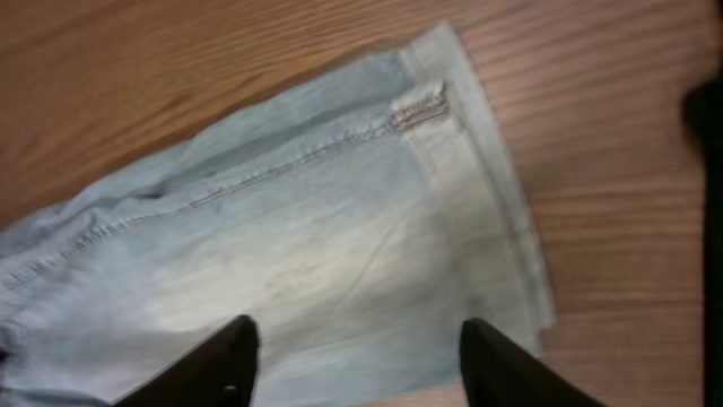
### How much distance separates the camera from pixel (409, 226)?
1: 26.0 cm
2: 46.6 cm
1: 26.0 cm

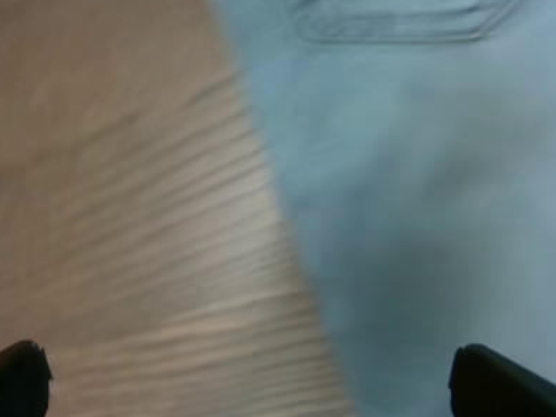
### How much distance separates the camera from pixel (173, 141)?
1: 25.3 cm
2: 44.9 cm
1: 25.3 cm

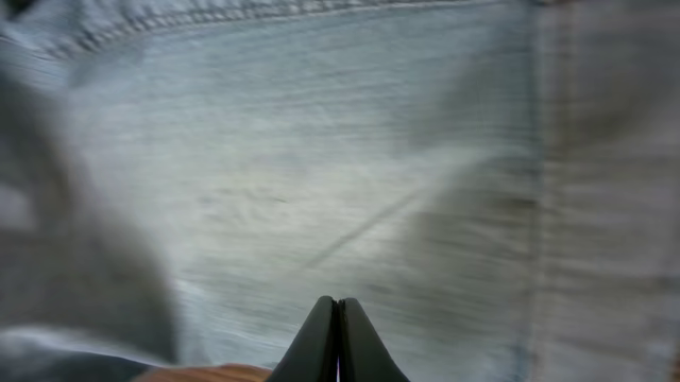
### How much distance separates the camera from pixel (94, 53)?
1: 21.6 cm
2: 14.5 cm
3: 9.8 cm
1: 21.6 cm

